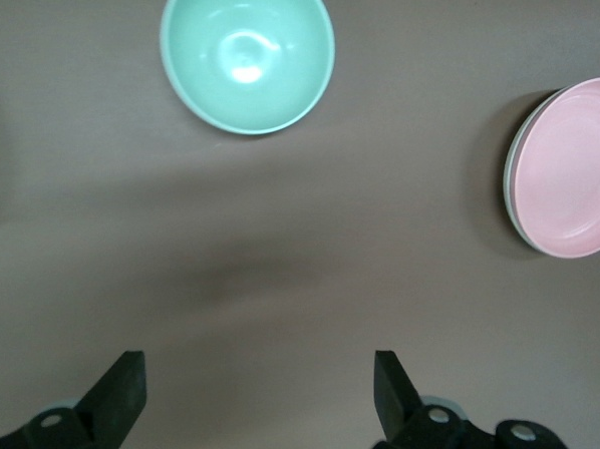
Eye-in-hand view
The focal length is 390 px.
Is the pale pink plate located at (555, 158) sitting left or right of the fingertips?
1. left
2. right
=> 2. right
Please report the distance between the lens and the pale pink plate.
1. 30.0 cm
2. 92.3 cm
3. 63.4 cm
4. 43.6 cm
=> 4. 43.6 cm
